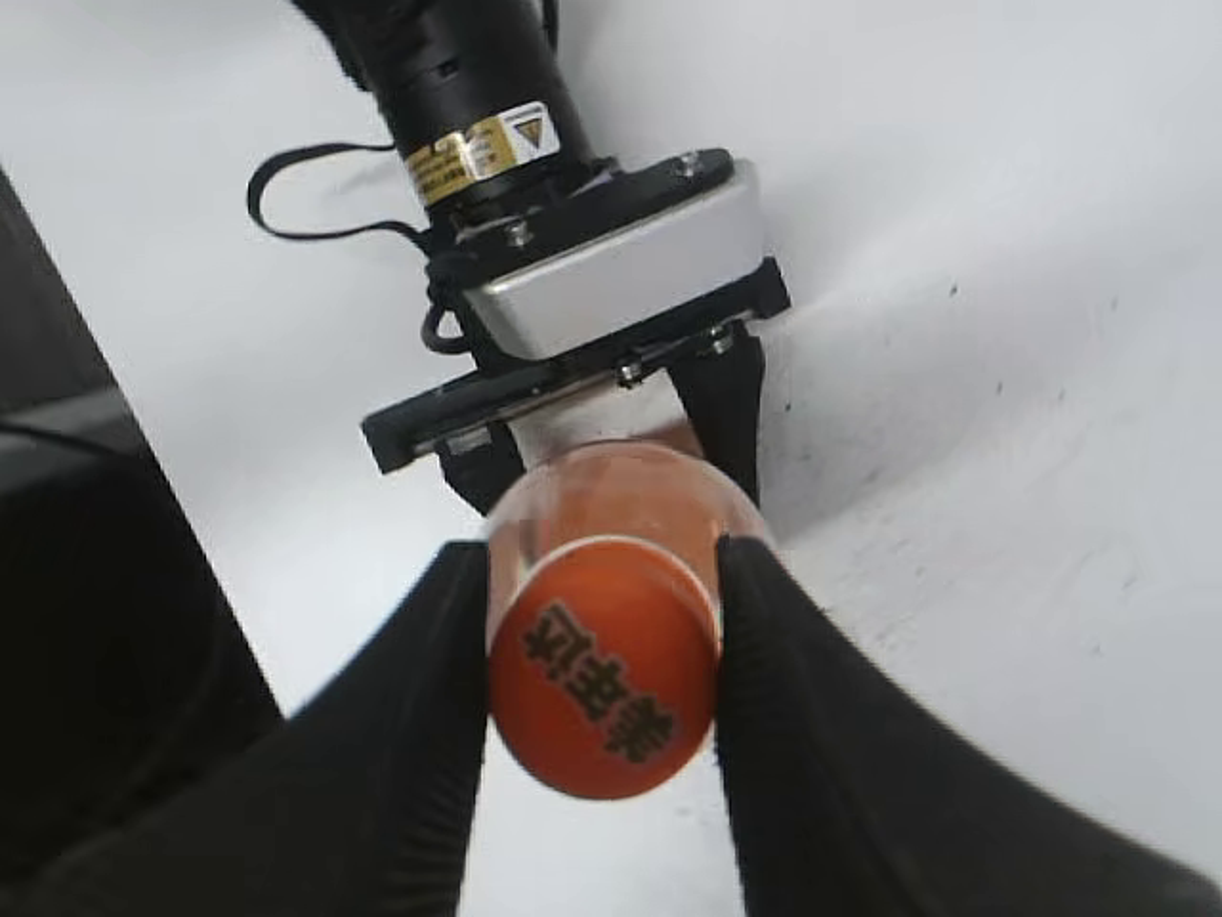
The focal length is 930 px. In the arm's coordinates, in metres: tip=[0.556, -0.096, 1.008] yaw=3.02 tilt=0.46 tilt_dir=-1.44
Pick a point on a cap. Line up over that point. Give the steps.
Cap: at (602, 692)
Where the gripper would land: (606, 619)
Error right in the image ≈ 0.001 m
Error up in the image ≈ -0.006 m
Image right, in the arm's axes = (cos(yaw), sin(yaw)) = (cos(3.02), sin(3.02)) = (-0.993, 0.121)
Image up, in the arm's axes = (-sin(yaw), cos(yaw)) = (-0.121, -0.993)
Move = error right * image right + error up * image up = 0.001 * (-0.993, 0.121) + (-0.006) * (-0.121, -0.993) = (0.000, 0.006) m
Target = tip + move = (0.556, -0.096) + (0.000, 0.006) = (0.556, -0.090) m
Distance to move = sqrt(0.000^2 + 0.006^2) = 0.006 m
Lined up to begin with (within 0.02 m)? 0.006 < 0.02, so yes
